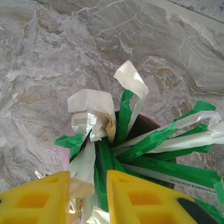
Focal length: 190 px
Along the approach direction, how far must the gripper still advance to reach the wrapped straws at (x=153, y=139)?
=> about 35 millimetres
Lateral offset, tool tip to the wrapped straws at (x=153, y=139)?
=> 44 millimetres to the right
